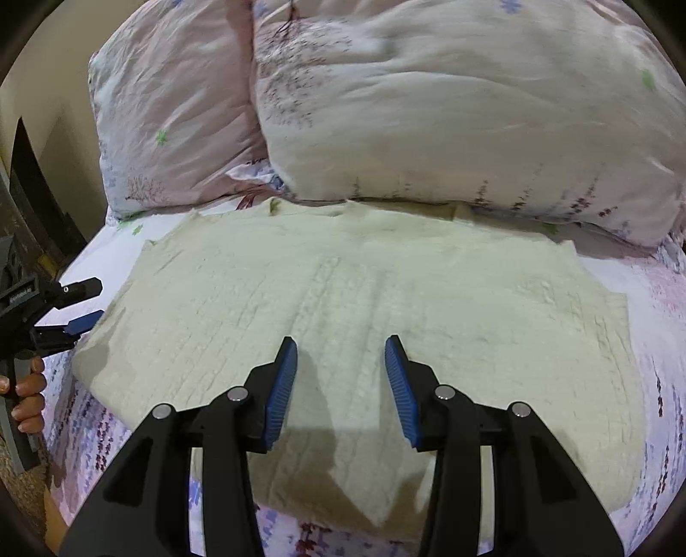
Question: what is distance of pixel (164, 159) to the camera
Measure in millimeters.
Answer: 258 mm.

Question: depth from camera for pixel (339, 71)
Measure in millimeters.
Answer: 157 mm.

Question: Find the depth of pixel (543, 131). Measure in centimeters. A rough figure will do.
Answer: 12 cm.

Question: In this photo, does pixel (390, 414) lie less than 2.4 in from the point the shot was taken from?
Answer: No.

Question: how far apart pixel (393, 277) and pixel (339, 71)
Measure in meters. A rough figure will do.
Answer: 0.16 m.

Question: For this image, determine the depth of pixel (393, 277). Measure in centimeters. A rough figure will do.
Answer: 16 cm.

